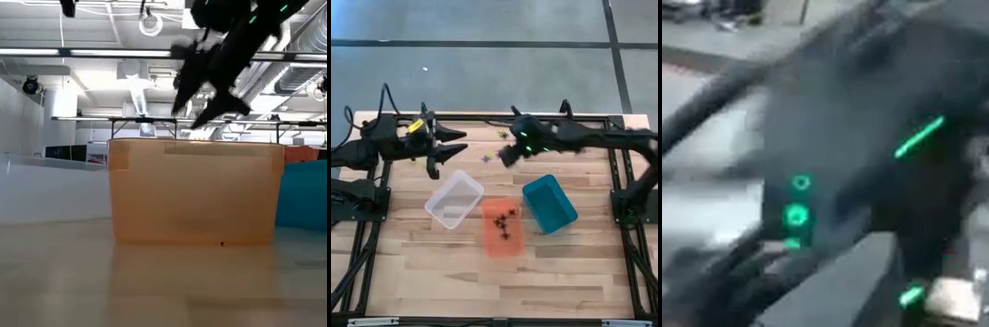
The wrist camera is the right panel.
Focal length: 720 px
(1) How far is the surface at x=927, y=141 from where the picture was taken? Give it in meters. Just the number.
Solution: 0.30
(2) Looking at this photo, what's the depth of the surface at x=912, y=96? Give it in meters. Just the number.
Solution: 0.30
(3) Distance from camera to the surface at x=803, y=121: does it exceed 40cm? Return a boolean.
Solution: False
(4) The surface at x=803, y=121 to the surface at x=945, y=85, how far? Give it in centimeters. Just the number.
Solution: 7
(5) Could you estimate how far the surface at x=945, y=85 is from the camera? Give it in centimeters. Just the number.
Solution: 31
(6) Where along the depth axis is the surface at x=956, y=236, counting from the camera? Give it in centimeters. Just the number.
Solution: 33
